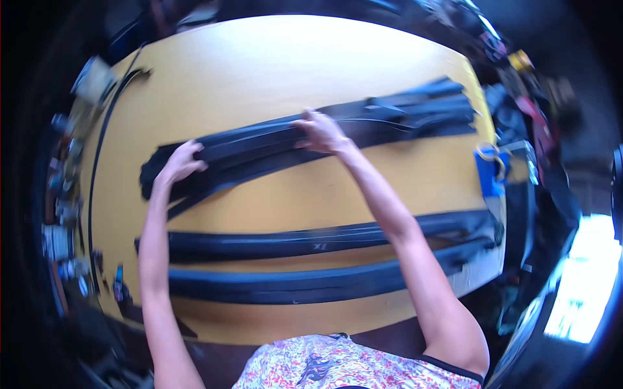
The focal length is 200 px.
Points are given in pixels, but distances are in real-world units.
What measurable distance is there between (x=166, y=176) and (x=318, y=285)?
0.446 m

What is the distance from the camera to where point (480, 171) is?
0.636 metres

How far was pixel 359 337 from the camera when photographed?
45.16 inches

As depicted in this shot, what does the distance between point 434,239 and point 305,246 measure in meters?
0.414

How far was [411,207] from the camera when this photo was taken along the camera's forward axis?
0.606 metres

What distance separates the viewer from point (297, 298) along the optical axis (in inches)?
20.07

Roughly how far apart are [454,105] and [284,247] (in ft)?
2.768

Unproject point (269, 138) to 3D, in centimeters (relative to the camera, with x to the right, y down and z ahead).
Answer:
(-13.3, -14.3, 48.1)

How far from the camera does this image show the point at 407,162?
0.600 metres

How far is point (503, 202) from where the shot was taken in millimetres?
691

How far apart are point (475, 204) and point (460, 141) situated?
26.8 cm

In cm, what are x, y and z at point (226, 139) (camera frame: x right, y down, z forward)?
(-24.6, -14.2, 45.4)

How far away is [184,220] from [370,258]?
0.532 m

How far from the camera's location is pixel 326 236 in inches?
20.17

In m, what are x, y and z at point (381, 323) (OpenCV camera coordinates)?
(0.205, 0.449, 0.570)

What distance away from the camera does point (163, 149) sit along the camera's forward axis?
0.452m

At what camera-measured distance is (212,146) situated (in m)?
0.448

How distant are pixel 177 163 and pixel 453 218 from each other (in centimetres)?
84.1
